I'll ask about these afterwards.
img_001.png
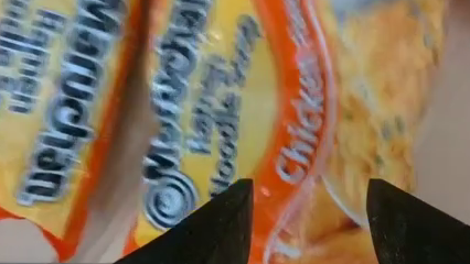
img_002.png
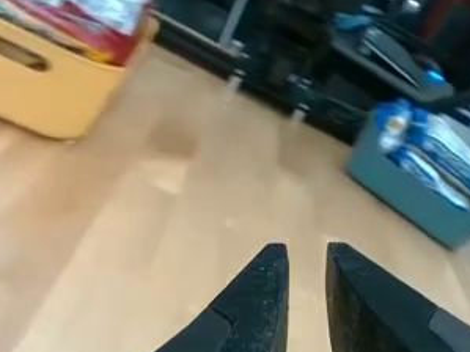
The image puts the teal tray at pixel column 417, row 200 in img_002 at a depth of 62.3 cm.
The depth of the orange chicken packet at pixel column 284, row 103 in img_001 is 12.4 cm.
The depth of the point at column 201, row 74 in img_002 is 73.1 cm.
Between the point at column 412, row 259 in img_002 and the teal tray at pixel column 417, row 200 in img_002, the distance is 9.9 cm.
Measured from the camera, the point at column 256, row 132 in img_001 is 12.6 cm away.
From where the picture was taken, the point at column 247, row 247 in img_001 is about 9.5 cm away.
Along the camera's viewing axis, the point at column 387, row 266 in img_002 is 51.0 cm out.
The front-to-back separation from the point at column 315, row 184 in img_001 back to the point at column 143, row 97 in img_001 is 4.2 cm.
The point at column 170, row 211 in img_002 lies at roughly 40.6 cm from the camera.
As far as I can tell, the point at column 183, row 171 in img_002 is 47.0 cm from the camera.
